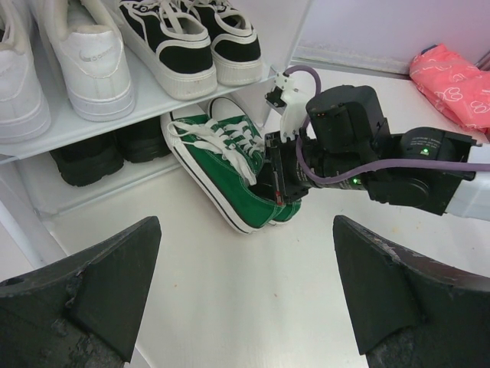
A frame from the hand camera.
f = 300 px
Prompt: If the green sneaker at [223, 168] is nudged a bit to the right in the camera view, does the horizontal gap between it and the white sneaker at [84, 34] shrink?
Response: No

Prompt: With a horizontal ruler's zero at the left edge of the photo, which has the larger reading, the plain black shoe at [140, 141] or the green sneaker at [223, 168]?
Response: The green sneaker

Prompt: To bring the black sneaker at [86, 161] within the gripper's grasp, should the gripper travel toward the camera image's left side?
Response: Yes

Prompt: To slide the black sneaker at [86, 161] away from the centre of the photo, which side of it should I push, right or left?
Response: Right

